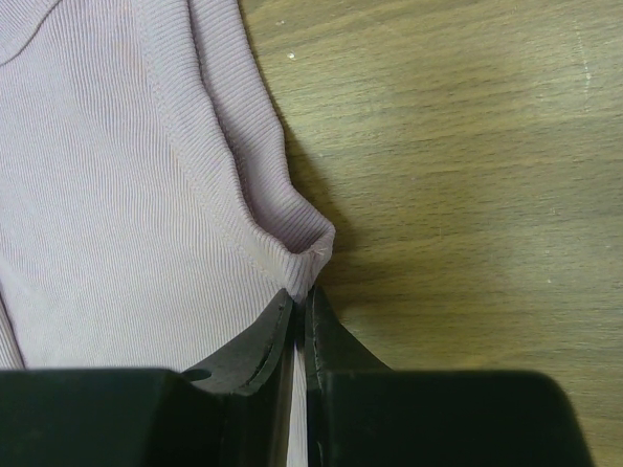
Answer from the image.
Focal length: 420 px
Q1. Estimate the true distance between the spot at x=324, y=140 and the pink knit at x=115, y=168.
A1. About 94mm.

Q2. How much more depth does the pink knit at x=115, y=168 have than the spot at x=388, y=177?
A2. 37mm more distance.

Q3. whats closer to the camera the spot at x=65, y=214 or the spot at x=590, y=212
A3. Going with the spot at x=590, y=212.

